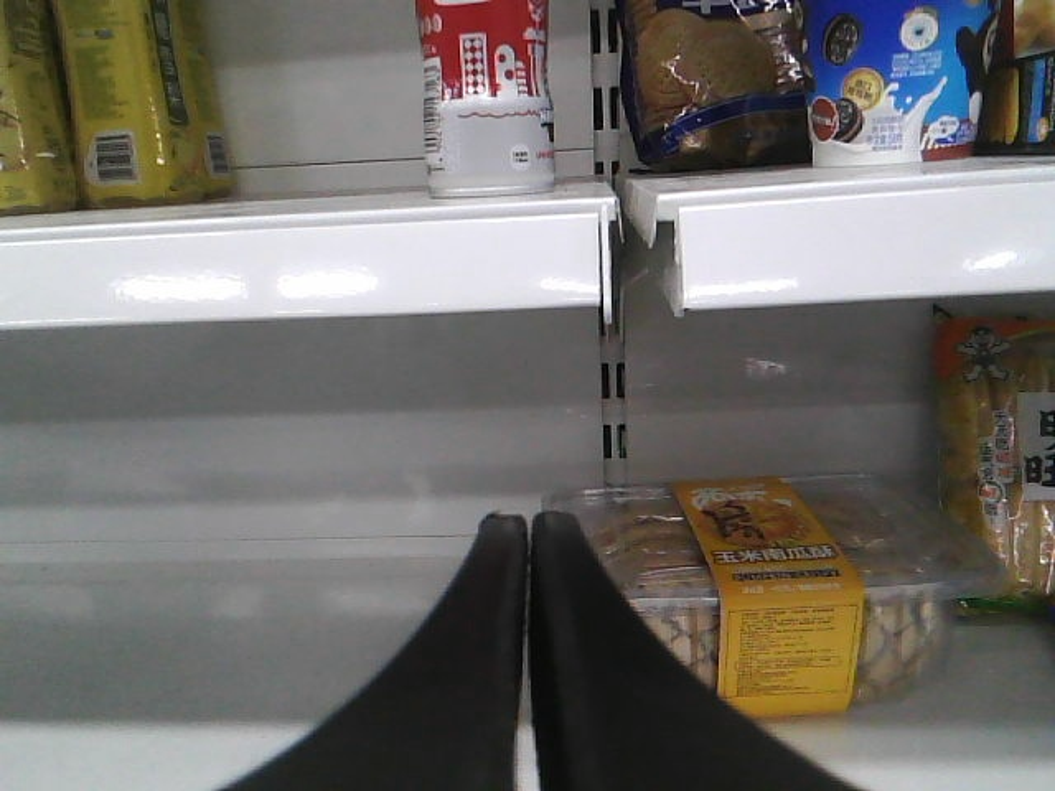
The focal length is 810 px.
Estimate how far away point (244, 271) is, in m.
0.271
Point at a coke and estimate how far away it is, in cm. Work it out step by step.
Position in the image: (485, 99)
Endpoints: (424, 99), (549, 94)
Size in the image = sqrt((549 - 424)^2 + (99 - 94)^2) = 125 px
True size ≈ 4.9 cm
Distance from the camera = focal length * true size / size in the image = 810 * 4.9 / 125 = 31.8 cm
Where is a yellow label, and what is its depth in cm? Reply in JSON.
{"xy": [775, 579], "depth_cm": 42.8}
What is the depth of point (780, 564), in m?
0.442
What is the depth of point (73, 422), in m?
0.661
